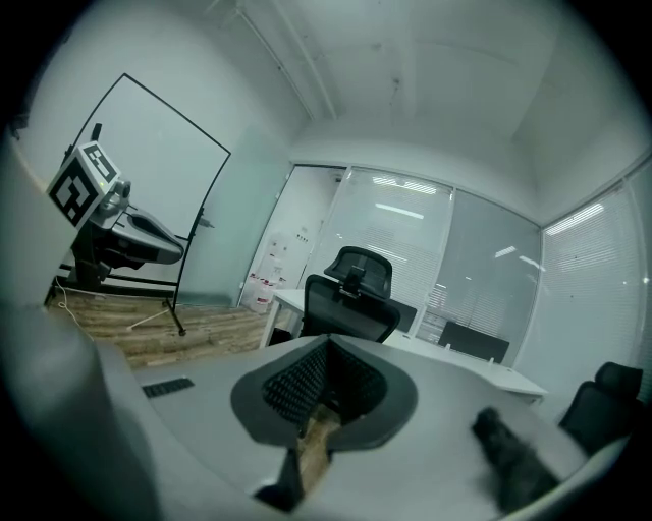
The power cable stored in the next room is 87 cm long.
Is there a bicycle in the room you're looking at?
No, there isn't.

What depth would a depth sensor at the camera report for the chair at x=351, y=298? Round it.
approx. 0.7 m

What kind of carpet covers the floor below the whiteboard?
It's wood-look flooring, not carpet.

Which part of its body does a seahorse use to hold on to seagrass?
A seahorse holds on to seagrass with its tail.

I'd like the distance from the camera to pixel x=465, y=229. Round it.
approx. 1.3 m

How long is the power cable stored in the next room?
The power cable is 87 cm long.

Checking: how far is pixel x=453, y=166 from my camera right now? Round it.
approx. 1.4 m

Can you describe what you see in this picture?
A wide-angle view of an office with black mesh chairs, white desks, a framed whiteboard on a stand, glass partitions with blinds, and a device bearing black-and-white square markers on the left.

